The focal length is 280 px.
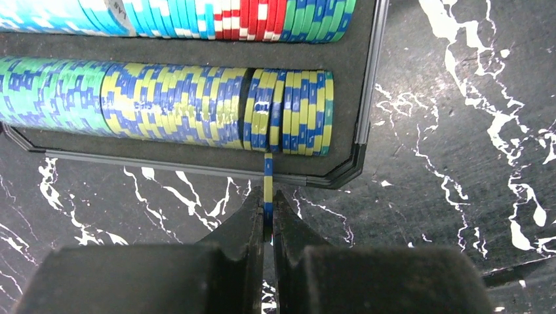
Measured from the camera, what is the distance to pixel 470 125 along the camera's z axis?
0.556ft

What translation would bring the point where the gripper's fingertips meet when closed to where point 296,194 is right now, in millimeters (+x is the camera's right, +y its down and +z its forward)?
(19, 8, 58)

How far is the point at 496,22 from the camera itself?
14.8 cm

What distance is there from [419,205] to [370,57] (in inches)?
4.81

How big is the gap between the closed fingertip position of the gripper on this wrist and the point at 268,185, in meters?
0.028

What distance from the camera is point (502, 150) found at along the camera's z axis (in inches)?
6.76

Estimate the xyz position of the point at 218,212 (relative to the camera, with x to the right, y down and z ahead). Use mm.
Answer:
(-43, 43, 226)

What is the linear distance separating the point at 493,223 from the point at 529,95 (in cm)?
8.6

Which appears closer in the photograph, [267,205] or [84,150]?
[267,205]

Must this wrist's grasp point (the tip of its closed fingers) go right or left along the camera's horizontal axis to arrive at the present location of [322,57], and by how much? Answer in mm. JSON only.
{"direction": "right", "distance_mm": 24}

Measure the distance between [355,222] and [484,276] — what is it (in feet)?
0.343

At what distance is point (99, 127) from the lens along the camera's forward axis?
137 millimetres

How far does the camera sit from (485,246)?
0.197 metres

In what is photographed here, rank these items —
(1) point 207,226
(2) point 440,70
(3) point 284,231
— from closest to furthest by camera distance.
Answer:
(3) point 284,231
(2) point 440,70
(1) point 207,226

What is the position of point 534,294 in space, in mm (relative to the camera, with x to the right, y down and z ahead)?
(193, 100, 207)

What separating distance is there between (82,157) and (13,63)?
0.182 feet

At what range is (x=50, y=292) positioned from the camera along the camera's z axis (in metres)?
0.030

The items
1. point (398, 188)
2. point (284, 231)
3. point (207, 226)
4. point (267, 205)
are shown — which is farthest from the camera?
point (207, 226)

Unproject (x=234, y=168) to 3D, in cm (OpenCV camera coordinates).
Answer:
(-2.0, 0.5, 15.0)

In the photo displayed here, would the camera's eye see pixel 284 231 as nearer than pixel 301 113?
Yes

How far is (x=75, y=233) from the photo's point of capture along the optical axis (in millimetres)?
264

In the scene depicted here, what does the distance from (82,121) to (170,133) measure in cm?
4.5

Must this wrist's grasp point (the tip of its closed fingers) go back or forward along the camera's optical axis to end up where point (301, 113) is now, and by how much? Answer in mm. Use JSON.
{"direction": "back", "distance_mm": 32}

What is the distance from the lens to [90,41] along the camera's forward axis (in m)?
0.137

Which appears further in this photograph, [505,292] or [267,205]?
[505,292]

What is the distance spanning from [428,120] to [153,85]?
0.156 meters

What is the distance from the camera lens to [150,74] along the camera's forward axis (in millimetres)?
129
